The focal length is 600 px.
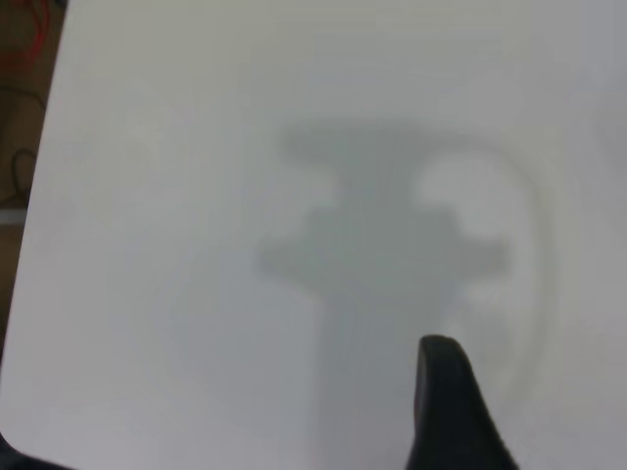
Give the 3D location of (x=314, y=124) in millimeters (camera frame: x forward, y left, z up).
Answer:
(408, 4, 80)

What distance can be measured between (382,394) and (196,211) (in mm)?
180

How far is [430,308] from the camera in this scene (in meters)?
0.401

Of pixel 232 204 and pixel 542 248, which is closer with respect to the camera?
pixel 542 248

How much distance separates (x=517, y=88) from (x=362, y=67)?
0.332ft

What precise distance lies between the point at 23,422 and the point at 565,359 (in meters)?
0.385

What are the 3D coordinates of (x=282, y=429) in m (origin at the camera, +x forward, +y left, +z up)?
(0.418, 0.026, -0.130)

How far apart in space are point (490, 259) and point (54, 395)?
324 millimetres

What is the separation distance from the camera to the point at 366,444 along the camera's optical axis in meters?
0.410

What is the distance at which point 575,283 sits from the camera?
15.26 inches

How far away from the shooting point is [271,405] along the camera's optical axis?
41.8 cm

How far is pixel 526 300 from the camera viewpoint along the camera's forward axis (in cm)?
39.2

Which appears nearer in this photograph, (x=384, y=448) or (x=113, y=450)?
(x=384, y=448)

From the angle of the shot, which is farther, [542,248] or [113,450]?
[113,450]

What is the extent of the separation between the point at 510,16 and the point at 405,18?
67 millimetres

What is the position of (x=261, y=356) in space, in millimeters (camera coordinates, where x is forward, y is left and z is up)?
(418, 41, -80)

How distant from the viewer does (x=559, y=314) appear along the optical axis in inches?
15.34

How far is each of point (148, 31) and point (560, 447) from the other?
39.5cm

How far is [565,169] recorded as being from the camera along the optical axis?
38.7 cm

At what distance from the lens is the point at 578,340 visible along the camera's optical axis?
388 millimetres

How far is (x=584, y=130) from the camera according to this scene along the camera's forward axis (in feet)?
1.263
